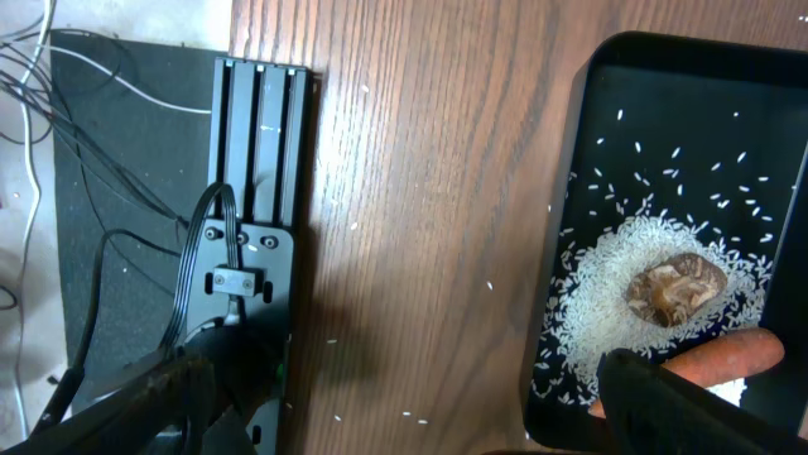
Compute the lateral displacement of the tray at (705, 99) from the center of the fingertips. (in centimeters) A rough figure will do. Around 20 centimeters right.
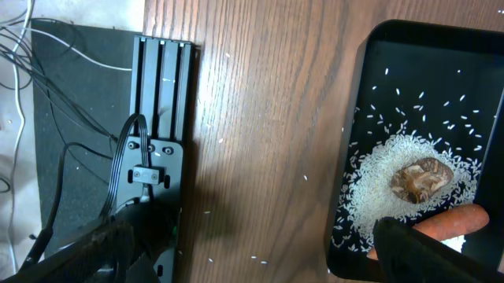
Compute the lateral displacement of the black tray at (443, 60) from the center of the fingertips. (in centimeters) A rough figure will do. Around 20 centimeters right.
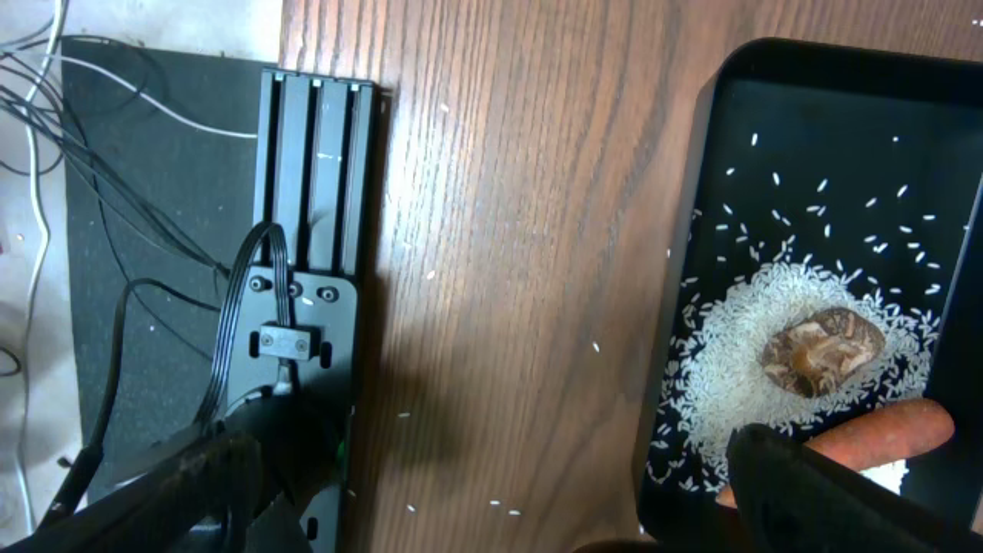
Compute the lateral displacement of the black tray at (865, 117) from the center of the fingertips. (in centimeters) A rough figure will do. Around 20 centimeters right.
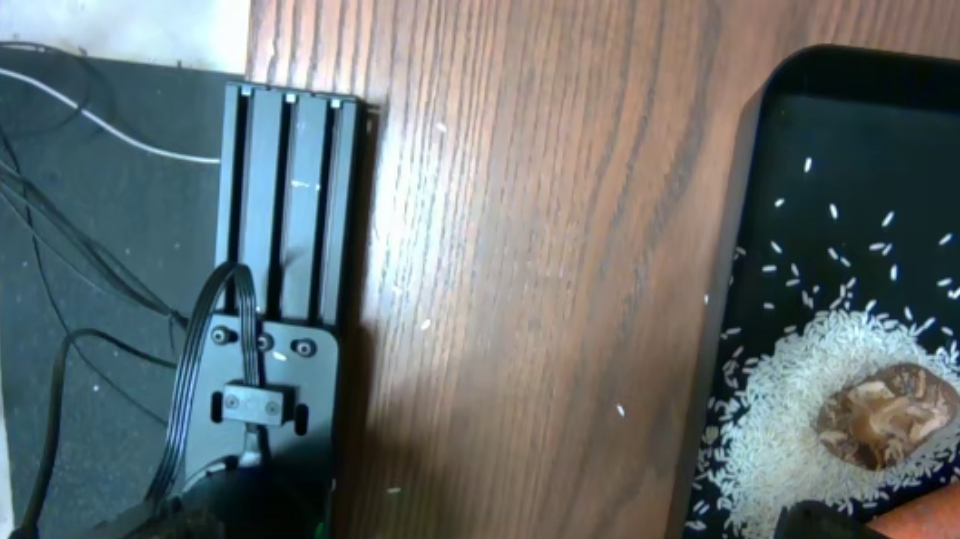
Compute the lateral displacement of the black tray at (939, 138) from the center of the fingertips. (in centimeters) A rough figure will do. Around 20 centimeters right.
